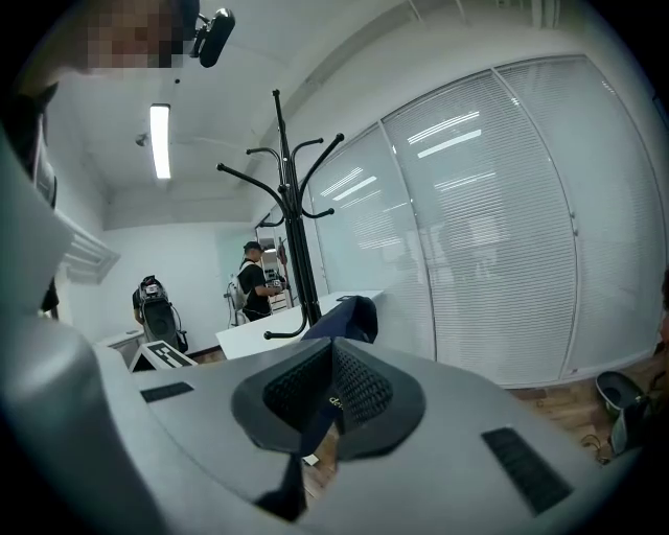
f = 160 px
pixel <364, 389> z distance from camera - 6.9 cm
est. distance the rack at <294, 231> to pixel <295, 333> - 27.7 cm
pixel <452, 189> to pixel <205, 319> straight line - 404.9 cm
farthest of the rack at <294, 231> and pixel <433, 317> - pixel <433, 317>
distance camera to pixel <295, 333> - 40.0 cm
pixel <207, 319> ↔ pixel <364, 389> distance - 367.7 cm
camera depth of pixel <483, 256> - 81.2 cm
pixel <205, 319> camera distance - 250.0 cm
